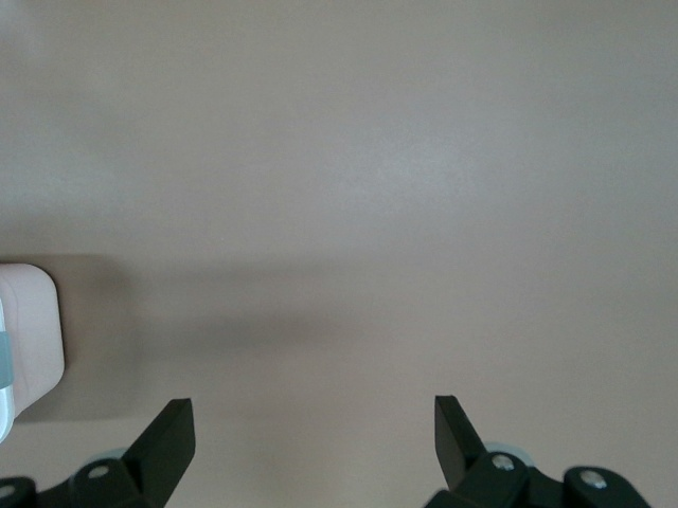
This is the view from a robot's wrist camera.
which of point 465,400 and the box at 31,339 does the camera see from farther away Point 465,400.
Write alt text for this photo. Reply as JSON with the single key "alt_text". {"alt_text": "Two black gripper fingers over a plain pale surface, with part of a rounded white object at the left edge."}
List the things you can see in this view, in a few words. gripper fingers, white container, plain pale surface
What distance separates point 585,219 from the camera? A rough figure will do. 0.58 m.
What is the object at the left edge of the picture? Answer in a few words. a white plastic container with a blue-grey clip
